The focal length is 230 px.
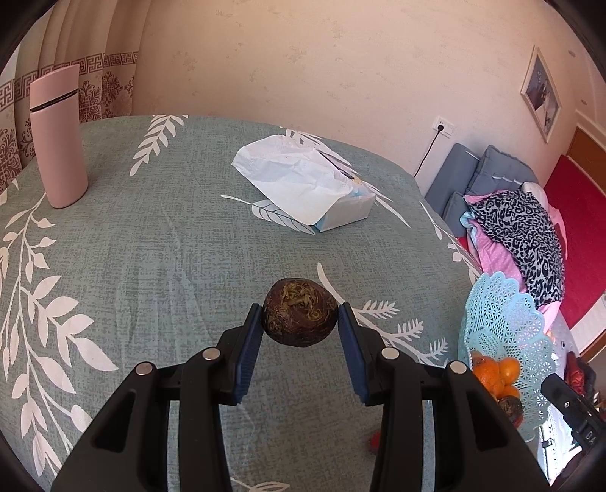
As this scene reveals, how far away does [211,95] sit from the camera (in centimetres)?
71.8

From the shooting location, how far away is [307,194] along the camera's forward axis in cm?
22.6

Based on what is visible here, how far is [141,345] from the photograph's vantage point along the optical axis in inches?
4.82

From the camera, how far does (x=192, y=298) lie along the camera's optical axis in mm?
161

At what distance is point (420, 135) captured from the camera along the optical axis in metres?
1.06

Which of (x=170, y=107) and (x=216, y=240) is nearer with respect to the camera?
(x=216, y=240)

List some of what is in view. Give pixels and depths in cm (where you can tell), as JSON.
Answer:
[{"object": "tissue box", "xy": [314, 186], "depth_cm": 22.7}, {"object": "dark brown round fruit", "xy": [299, 316], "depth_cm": 11.0}, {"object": "pink flask", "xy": [59, 136]}]

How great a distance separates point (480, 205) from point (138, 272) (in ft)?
5.19

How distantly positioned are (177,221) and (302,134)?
29.3 cm

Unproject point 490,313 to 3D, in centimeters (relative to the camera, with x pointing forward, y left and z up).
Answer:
(22.6, -25.4, -8.4)

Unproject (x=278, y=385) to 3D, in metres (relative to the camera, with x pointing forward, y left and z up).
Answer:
(0.139, 0.014, -0.092)

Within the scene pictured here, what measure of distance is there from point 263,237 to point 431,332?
202 mm

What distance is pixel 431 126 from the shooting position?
3.355 feet

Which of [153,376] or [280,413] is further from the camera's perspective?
[280,413]

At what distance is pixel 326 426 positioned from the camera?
12.6 centimetres

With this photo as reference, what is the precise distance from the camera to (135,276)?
0.15 meters

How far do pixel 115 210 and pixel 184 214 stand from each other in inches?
3.17

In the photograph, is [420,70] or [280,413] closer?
[280,413]
